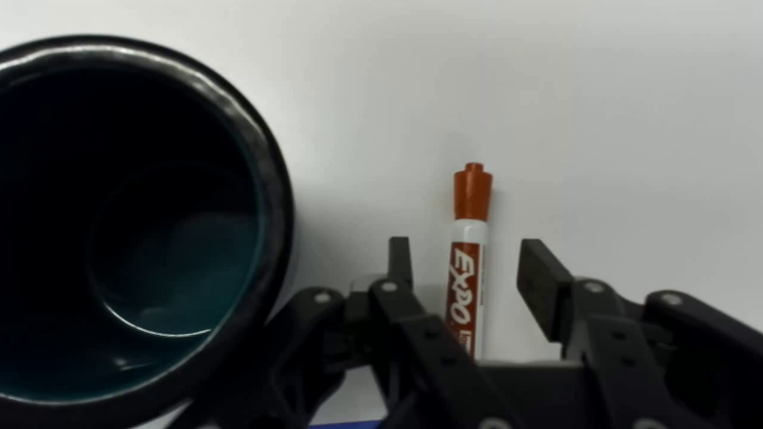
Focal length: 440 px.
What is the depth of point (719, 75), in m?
0.25
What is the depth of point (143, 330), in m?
0.18
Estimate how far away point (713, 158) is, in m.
0.25
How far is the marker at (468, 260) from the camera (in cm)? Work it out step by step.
True size: about 1.6 cm
Edges: (449, 259), (483, 261)
Apparent size = sqrt((483 - 449)^2 + (261 - 259)^2) = 34 px
Distance from the camera = focal length * true size / apparent size = 440 * 1.6 / 34 = 20.7 cm
